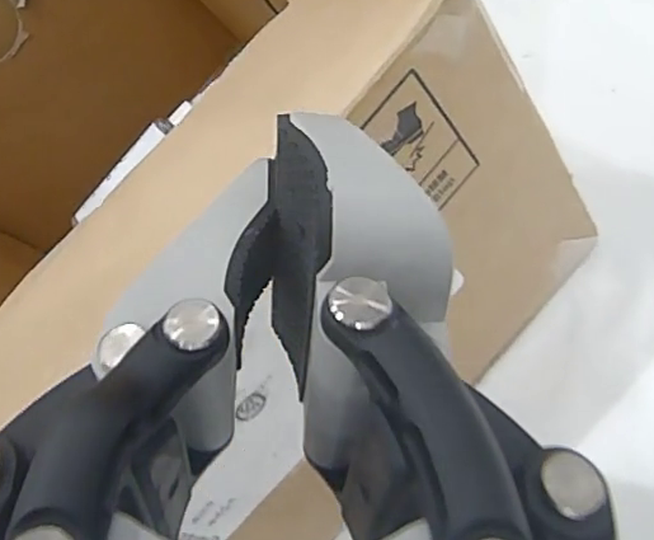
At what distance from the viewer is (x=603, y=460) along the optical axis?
0.767 feet

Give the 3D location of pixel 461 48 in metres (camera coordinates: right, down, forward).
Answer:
(0.036, -0.060, 0.164)

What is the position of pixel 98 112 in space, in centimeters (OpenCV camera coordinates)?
(-16.0, -10.6, 39.9)

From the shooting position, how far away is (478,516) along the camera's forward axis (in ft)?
0.222

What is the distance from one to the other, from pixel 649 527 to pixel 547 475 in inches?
6.97

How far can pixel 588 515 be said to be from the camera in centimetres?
7.2

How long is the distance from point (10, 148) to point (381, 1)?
0.307 metres

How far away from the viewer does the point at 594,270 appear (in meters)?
0.257

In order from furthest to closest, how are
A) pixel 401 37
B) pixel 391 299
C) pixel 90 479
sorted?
1. pixel 401 37
2. pixel 391 299
3. pixel 90 479

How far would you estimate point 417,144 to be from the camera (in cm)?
17.1

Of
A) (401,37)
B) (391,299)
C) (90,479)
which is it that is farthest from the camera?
(401,37)

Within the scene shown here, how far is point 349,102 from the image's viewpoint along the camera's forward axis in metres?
0.151

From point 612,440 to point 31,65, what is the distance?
367 millimetres

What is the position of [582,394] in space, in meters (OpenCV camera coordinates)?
(0.095, 0.047, 0.245)

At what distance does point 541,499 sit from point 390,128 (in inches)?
4.29

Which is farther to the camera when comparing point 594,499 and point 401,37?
point 401,37

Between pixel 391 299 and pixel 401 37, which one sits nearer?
pixel 391 299

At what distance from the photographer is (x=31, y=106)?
1.216 feet

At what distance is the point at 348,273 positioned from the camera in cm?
9.7

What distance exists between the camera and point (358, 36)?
165 mm

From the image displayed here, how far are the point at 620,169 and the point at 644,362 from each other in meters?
0.081

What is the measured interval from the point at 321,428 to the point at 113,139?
371mm
